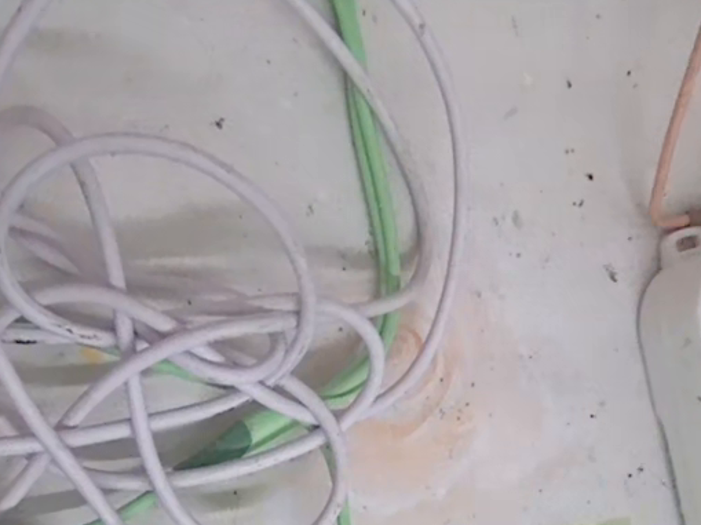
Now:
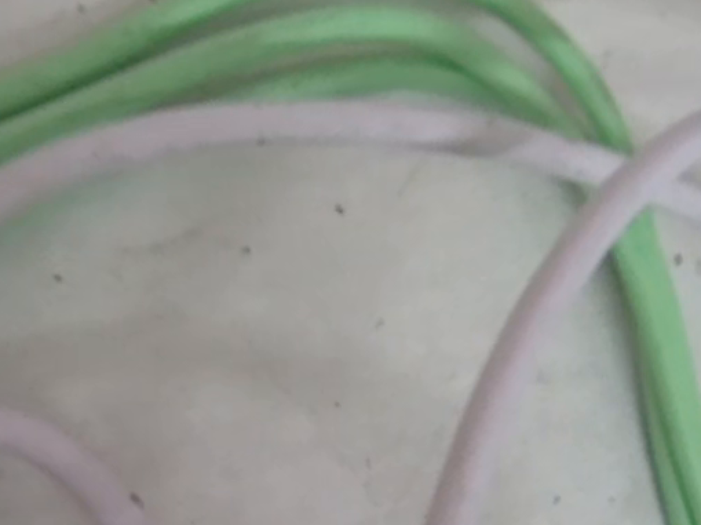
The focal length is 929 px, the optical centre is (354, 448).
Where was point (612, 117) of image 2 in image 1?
out of view
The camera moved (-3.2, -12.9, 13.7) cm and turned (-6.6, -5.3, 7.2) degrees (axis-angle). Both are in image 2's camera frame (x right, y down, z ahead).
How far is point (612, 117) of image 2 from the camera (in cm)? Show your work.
Same point in image 1: out of view, so can't triangulate
Depth ~ 11.4 cm
